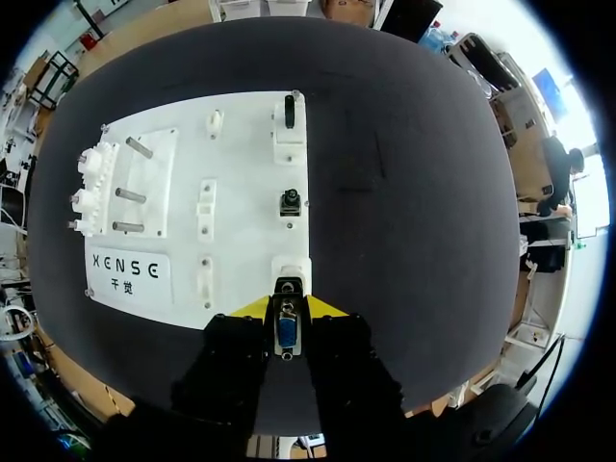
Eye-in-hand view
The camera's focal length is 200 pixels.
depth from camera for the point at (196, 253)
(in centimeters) Its depth is about 17.4 cm.
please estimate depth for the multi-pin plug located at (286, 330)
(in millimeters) Roughly 90 mm.
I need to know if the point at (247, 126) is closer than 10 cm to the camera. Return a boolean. False
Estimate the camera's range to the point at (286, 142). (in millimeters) 168 mm, roughly.
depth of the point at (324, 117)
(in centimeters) Somewhere near 20.2 cm.
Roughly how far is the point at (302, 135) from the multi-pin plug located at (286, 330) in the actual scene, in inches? I'd say 6.0 in.
